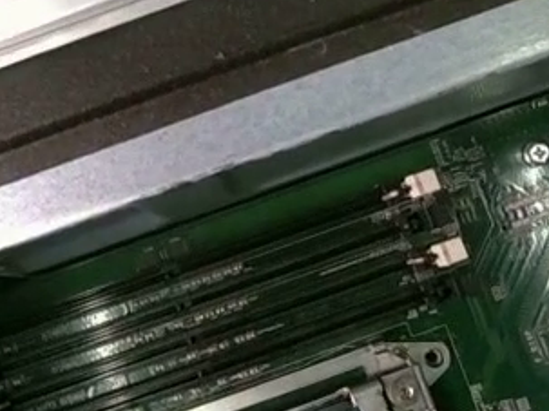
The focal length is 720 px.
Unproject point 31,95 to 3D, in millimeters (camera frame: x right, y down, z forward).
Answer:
(-26, -12, 73)

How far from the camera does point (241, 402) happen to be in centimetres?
21.8

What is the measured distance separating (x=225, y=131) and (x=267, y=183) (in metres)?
0.136

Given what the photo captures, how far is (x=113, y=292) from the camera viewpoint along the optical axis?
0.725 feet

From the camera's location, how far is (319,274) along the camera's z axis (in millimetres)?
220

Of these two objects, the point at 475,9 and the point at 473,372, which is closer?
the point at 475,9

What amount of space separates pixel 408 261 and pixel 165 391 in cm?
8.3

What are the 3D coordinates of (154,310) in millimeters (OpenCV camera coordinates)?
(-37, 32, 220)

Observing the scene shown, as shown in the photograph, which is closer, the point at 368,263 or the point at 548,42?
the point at 548,42

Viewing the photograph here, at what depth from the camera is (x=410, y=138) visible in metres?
0.221

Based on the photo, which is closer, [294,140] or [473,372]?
[294,140]

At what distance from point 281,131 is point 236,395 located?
158 millimetres

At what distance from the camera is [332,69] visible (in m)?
0.075

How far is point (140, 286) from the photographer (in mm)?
221

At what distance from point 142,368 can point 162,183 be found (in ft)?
0.512

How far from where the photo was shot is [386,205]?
219mm

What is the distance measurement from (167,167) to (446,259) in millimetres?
145

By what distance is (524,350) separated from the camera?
220mm

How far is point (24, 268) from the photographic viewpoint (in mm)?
218

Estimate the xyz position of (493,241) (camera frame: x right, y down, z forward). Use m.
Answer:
(0.066, 0.011, 0.222)
